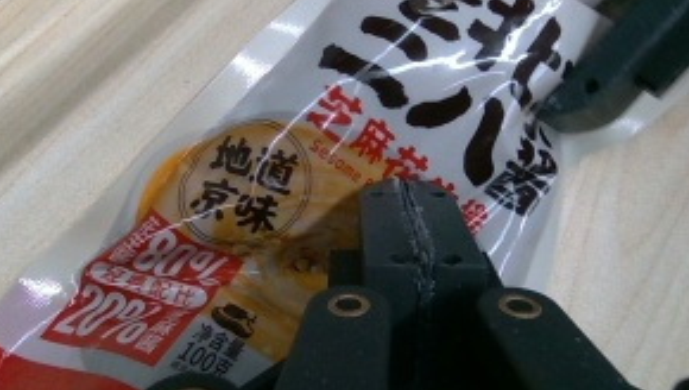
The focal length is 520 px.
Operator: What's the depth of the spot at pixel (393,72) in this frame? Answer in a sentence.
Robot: The spot at pixel (393,72) has a depth from the camera of 85 mm.
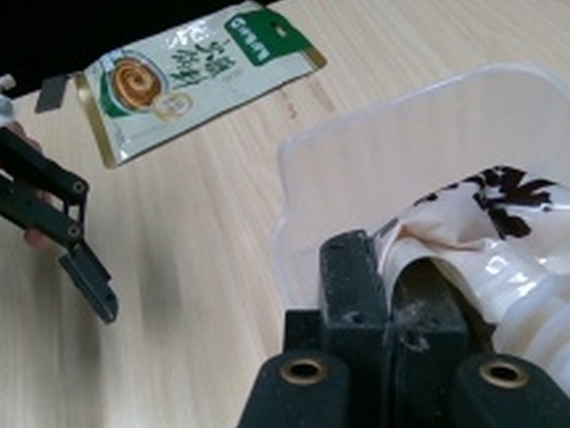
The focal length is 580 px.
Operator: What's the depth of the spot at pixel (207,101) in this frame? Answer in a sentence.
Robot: The spot at pixel (207,101) has a depth from the camera of 441 mm.
